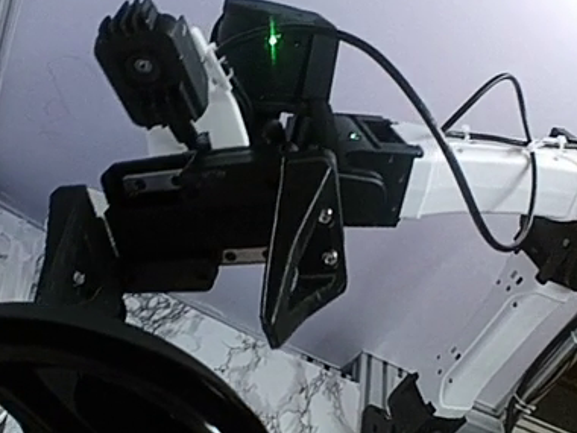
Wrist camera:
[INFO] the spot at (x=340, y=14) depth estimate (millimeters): 609
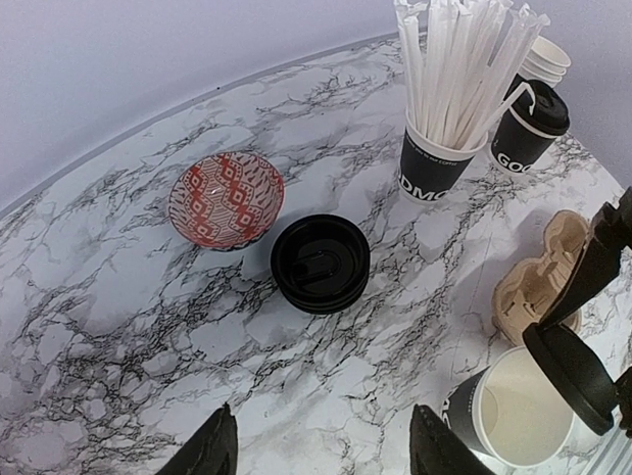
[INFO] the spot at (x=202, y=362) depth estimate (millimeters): 305
